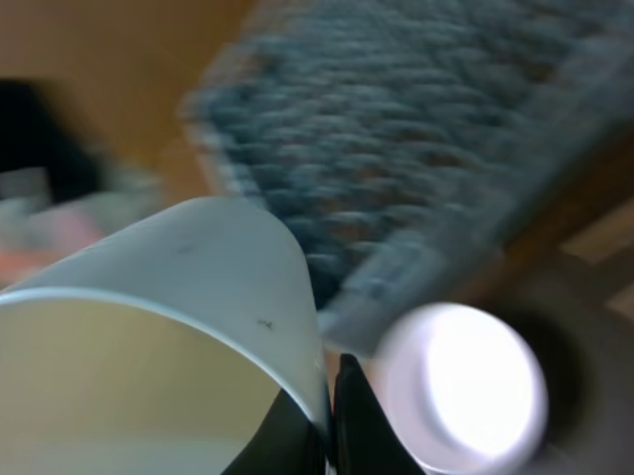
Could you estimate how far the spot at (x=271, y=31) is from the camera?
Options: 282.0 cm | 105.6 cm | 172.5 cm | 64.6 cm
64.6 cm
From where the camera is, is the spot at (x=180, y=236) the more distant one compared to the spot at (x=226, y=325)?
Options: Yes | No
Yes
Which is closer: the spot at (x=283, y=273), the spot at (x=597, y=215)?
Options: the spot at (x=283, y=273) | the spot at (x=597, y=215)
the spot at (x=283, y=273)
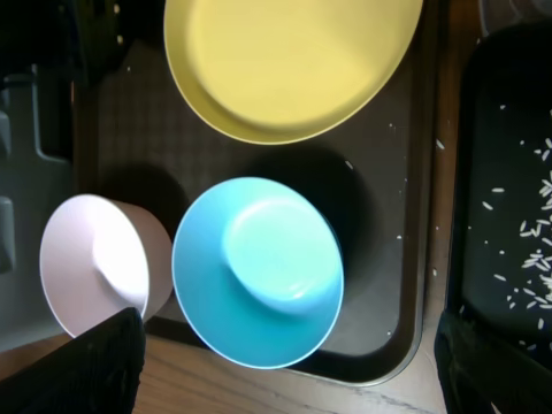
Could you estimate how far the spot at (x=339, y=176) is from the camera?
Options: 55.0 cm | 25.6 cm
25.6 cm
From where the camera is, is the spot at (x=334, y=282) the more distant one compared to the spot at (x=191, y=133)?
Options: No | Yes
No
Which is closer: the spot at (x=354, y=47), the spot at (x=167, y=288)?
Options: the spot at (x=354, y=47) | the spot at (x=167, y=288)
the spot at (x=354, y=47)
